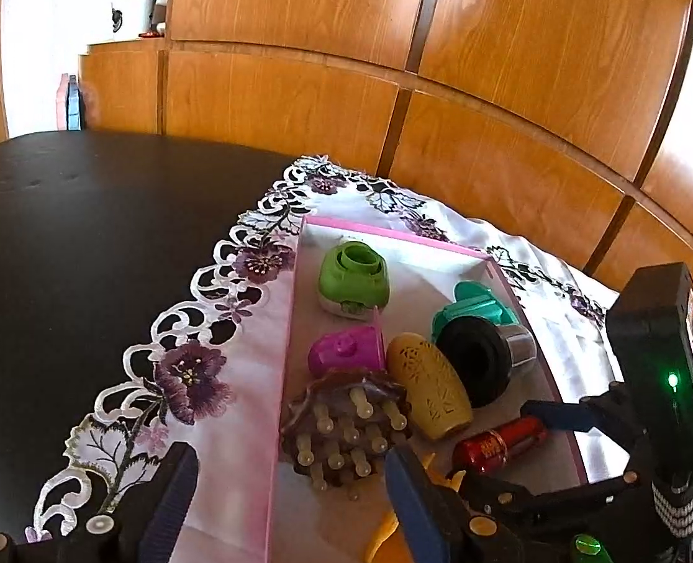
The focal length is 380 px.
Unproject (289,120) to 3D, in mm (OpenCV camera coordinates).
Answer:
(-79, -250, 545)

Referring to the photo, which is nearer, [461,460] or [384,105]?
[461,460]

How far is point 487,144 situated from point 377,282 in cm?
36.6

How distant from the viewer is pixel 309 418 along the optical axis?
15.6 centimetres

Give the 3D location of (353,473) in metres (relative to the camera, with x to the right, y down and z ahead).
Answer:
(0.005, 0.088, 0.161)

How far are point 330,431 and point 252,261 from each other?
19.6 cm

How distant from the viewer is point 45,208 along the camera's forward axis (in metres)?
0.331

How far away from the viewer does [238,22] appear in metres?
0.461

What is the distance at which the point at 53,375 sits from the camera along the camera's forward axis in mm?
181

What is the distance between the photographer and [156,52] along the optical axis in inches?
19.70

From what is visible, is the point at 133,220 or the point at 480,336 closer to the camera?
the point at 480,336

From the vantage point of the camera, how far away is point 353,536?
15.4 cm

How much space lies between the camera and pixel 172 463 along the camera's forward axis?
0.089 meters

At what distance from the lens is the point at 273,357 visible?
0.236m

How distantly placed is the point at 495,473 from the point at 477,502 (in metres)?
0.049

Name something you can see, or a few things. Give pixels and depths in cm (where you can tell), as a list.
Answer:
- cloth (200,387): 20.4 cm
- pink-rimmed tray (285,350)
- brown pegged massager (343,431): 15.2 cm
- red canister (501,443): 18.9 cm
- magenta ring (346,350)
- black table (13,263): 25.3 cm

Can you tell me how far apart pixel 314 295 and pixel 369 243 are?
0.087 m

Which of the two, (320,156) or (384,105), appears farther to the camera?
(320,156)
